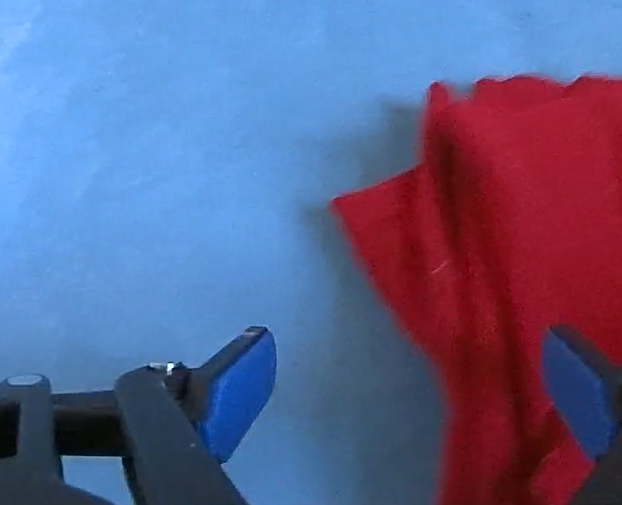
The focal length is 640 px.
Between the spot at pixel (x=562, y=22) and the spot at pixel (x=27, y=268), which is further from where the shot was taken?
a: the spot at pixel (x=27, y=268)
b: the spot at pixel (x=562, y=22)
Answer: b
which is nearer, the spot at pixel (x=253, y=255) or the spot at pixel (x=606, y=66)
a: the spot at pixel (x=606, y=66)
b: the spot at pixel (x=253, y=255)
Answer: b
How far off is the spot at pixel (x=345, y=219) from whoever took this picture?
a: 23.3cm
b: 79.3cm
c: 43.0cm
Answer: a
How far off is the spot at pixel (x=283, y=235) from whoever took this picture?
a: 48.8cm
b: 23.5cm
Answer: b
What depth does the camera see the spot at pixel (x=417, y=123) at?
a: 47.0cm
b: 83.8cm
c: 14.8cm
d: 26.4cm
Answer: d
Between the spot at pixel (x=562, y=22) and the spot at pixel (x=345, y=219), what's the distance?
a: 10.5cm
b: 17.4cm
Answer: b
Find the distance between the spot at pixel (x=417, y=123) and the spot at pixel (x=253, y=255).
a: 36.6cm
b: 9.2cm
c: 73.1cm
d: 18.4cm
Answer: b
